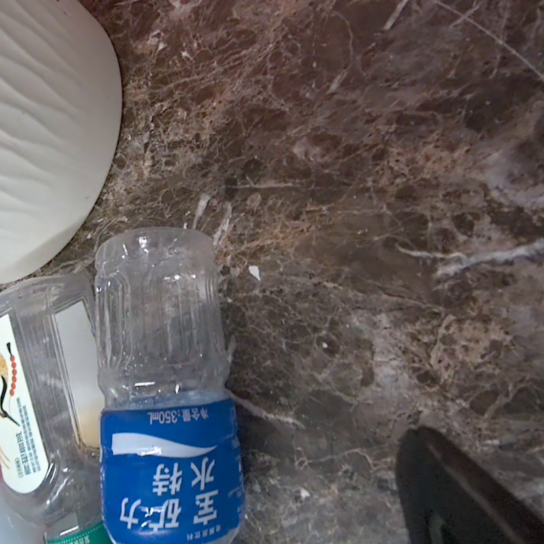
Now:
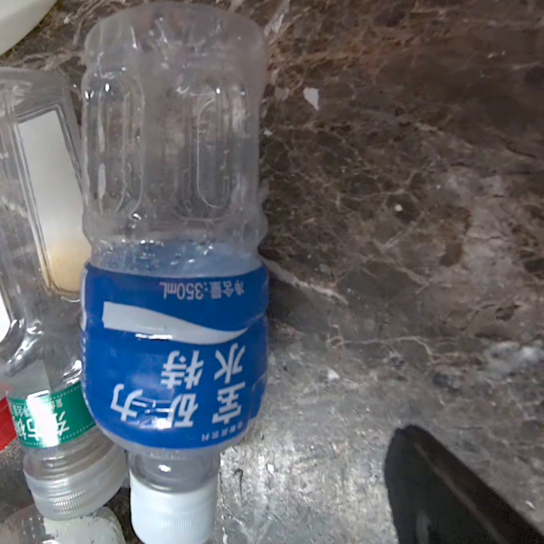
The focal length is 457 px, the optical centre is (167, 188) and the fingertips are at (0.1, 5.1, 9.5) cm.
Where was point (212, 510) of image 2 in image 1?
out of view
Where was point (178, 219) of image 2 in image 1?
[157, 365]
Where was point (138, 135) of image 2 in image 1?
[128, 312]
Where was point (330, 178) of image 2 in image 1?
[275, 328]
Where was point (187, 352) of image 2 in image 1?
[170, 464]
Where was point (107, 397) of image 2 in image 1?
[117, 512]
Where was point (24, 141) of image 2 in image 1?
[59, 327]
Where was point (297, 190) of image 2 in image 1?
[255, 341]
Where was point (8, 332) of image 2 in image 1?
[47, 474]
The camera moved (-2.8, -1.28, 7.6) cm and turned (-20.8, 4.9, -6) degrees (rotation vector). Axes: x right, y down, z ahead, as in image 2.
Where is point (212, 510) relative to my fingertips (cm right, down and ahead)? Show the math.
Match in image 1: out of view, so can't triangulate
Estimated depth: about 15.5 cm
Right of the camera: about 1.5 cm
Down from the camera: about 10.2 cm
Offset = (right, down, depth) - fingertips = (1.5, 10.2, 15.5) - (0.1, 5.1, 9.5) = (1.4, 5.1, 6.0) cm
Between the fingers? no
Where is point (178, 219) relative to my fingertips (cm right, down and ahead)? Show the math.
Match in image 1: (157, 365)
Lens distortion: small
With the camera's turn undone = (157, 365) rotated by (20.8, -4.9, 6) degrees = (110, 188)
Shift in x = 110 - 178 = -68 px
Pixels from centre = 110 - 167 = -57 px
Depth = (focal length * move right - pixels from centre * move ahead) / shift = (457 * (-2.8) - (-57) * 7.6) / (-68) = (-1279.6 - (-433.2)) / (-68) = -846.4 / (-68) = 12.4 cm
Right of the camera = (x - centre x) * depth / focal length = (178 - 167) * 12.4 / 457 = 0.3 cm
Down from the camera = (y - centre y) * depth / focal length = (219 - 188) * 12.4 / 457 = 0.8 cm
Offset = (right, down, depth) - fingertips = (0.3, 0.8, 12.4) - (0.1, 5.1, 9.5) = (0.2, -4.3, 2.9) cm
Between the fingers? no
